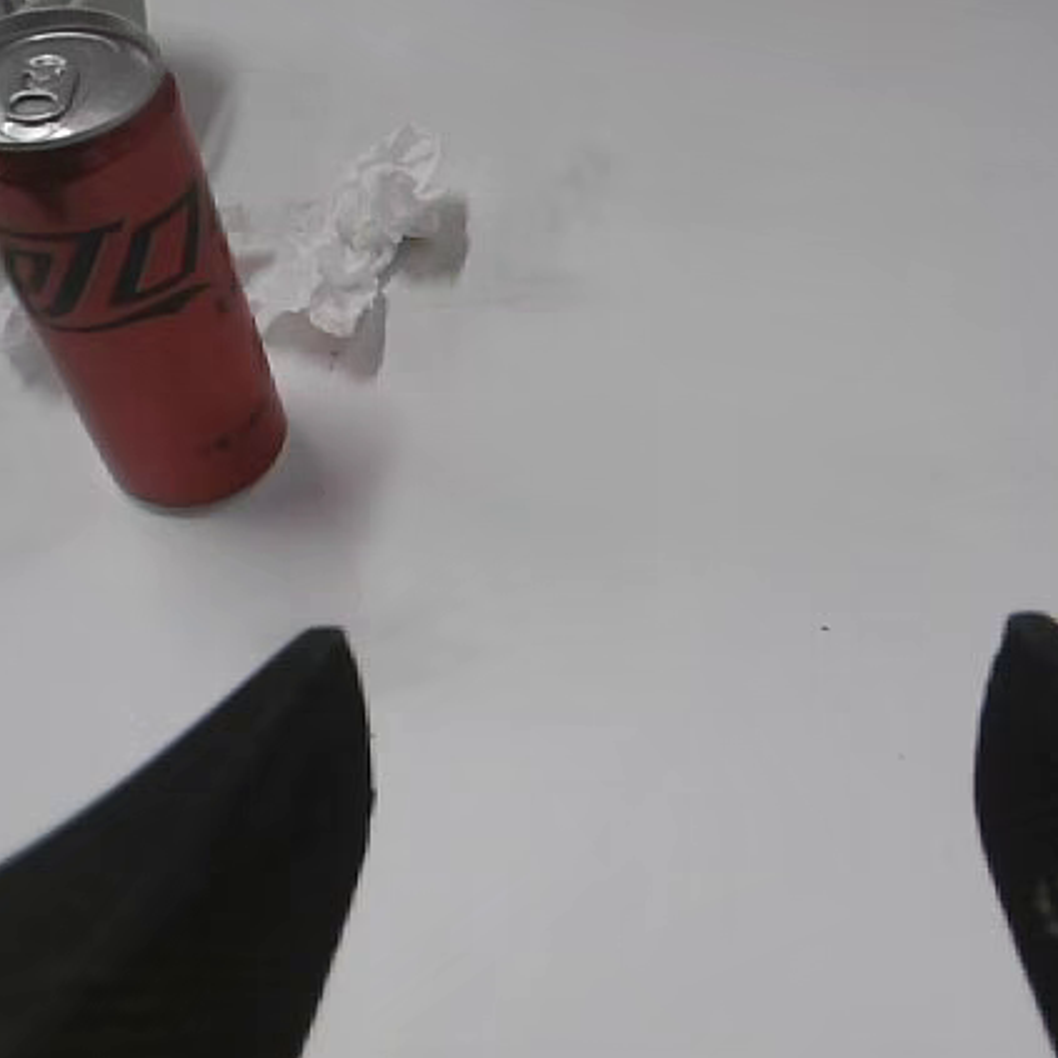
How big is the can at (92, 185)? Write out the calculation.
Physical size: about 14.5 cm
Opposite edges: (9, 18), (243, 486)
Size in pixels = sqrt((243 - 9)^2 + (486 - 18)^2) = 523 px
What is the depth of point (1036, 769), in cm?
10.5
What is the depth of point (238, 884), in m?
0.089
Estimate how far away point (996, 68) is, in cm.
56.6
